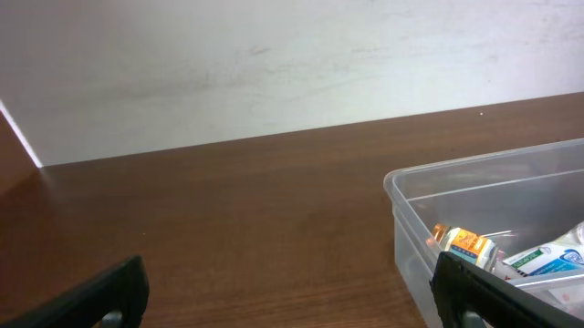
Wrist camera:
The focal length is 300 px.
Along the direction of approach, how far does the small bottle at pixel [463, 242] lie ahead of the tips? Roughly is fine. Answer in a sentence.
To be level with the small bottle at pixel [463, 242], the gripper must still advance 0.13 m.
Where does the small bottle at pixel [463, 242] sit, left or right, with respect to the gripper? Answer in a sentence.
The lateral correction needed for the small bottle at pixel [463, 242] is to the right.
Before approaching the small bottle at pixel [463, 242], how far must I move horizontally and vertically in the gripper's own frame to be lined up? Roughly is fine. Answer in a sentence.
The sideways and vertical offset from the gripper's axis to the small bottle at pixel [463, 242] is 0.15 m to the right and 0.10 m down.
